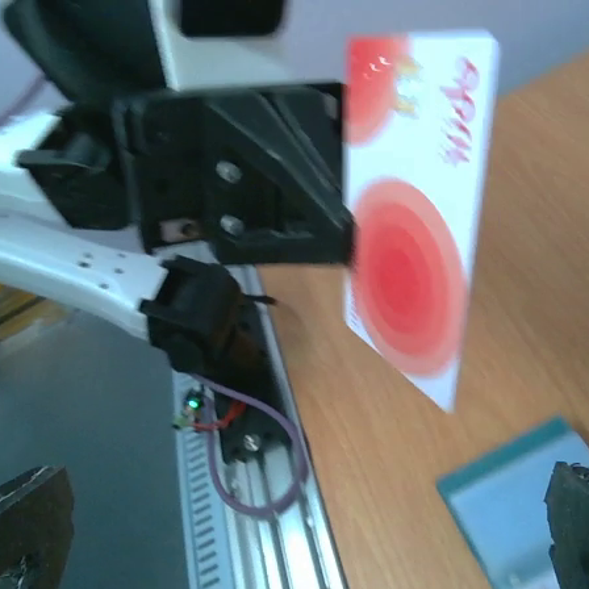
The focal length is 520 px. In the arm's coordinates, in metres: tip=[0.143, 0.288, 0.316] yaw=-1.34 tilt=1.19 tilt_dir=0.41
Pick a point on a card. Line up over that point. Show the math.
Card: pixel (421, 91)
Going straight down, the gripper lands: below the picture
Gap right in the picture ≈ 0.038 m
Gap up in the picture ≈ 0.067 m
Picture right, in the arm's axes = (cos(yaw), sin(yaw)) = (cos(-1.34), sin(-1.34)) = (0.229, -0.973)
Picture up, in the arm's axes = (-sin(yaw), cos(yaw)) = (0.973, 0.229)
Move = gap right · picture right + gap up · picture up = 0.038 · (0.229, -0.973) + 0.067 · (0.973, 0.229) = (0.074, -0.022) m
New position = tip + move = (0.143, 0.288) + (0.074, -0.022) = (0.217, 0.266) m
Distance to move = √(0.074² + (-0.022)²) = 0.077 m
Already lined up (within 0.02 m)? 0.077 ≥ 0.02, so no
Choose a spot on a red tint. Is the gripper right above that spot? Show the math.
Red tint: pixel (409, 285)
Going straight down, the gripper lands: below the picture
Gap right in the picture ≈ 0.024 m
Gap up in the picture ≈ 0.052 m
Picture right, in the arm's axes = (cos(yaw), sin(yaw)) = (cos(-1.34), sin(-1.34)) = (0.229, -0.973)
Picture up, in the arm's axes = (-sin(yaw), cos(yaw)) = (0.973, 0.229)
Move = gap right · picture right + gap up · picture up = 0.024 · (0.229, -0.973) + 0.052 · (0.973, 0.229) = (0.056, -0.011) m
New position = tip + move = (0.143, 0.288) + (0.056, -0.011) = (0.199, 0.277) m
Distance to move = √(0.056² + (-0.011)²) = 0.057 m
Lined up (within 0.02 m)? 0.057 ≥ 0.02, so no
